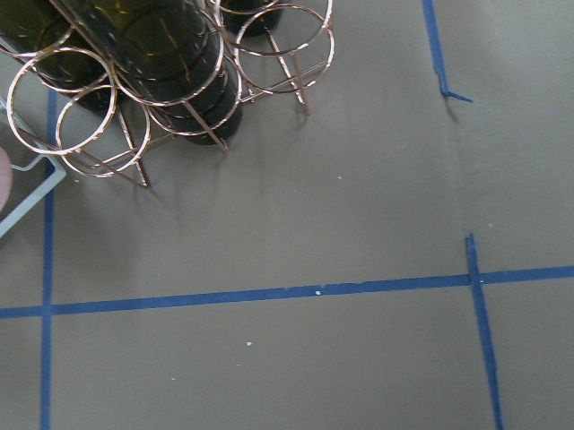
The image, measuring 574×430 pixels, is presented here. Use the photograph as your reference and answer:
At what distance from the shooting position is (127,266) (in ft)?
1.316

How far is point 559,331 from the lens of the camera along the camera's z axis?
35.0 cm

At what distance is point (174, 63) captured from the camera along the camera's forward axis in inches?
11.47

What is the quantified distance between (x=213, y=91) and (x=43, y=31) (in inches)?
5.74

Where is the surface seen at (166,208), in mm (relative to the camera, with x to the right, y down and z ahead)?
(-118, -9, 408)

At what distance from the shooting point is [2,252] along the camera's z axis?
1.371ft

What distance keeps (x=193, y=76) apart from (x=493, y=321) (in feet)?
1.040

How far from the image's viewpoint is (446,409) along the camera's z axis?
348mm

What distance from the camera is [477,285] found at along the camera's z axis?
0.365 meters

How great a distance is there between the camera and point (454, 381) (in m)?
0.352

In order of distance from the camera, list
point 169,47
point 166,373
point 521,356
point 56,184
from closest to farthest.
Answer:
point 169,47 < point 521,356 < point 166,373 < point 56,184

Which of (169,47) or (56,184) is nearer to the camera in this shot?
(169,47)

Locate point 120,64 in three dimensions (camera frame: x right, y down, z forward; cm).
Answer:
(-11.5, -10.5, 28.7)

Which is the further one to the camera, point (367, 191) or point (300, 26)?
point (300, 26)

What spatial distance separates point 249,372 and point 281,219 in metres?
0.141

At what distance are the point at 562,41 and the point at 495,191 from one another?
165 mm

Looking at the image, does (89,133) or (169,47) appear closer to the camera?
(169,47)

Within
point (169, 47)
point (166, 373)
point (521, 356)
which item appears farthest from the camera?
point (166, 373)

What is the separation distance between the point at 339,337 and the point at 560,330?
0.610ft

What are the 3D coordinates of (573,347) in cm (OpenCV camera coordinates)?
(23.9, 10.9, 34.7)

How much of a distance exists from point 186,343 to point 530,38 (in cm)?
43.7

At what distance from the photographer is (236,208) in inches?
15.77

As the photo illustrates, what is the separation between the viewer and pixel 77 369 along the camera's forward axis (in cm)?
38.8
